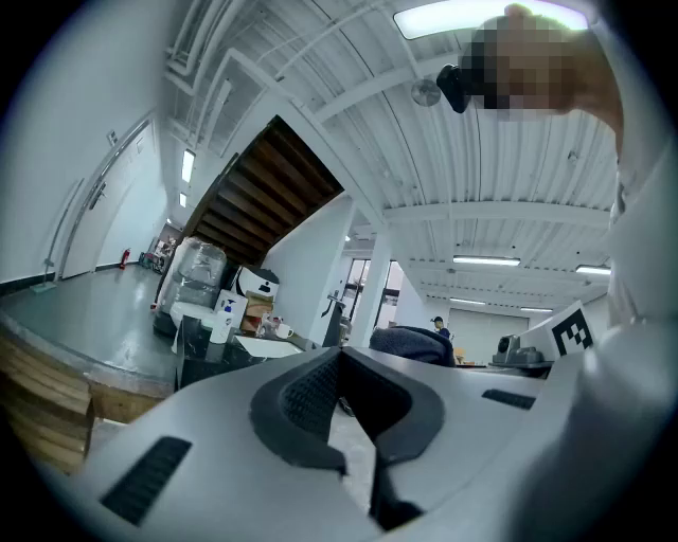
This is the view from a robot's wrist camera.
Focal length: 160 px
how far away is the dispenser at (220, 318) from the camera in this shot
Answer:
It's roughly 57.4 centimetres from the lens.
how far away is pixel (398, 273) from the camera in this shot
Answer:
It's roughly 448.9 centimetres from the lens.
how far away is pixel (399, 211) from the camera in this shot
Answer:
It's roughly 225.2 centimetres from the lens.
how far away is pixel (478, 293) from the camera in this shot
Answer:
It's roughly 338.1 centimetres from the lens.
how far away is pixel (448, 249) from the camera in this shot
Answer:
It's roughly 277.7 centimetres from the lens.
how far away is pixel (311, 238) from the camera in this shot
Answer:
It's roughly 224.3 centimetres from the lens.
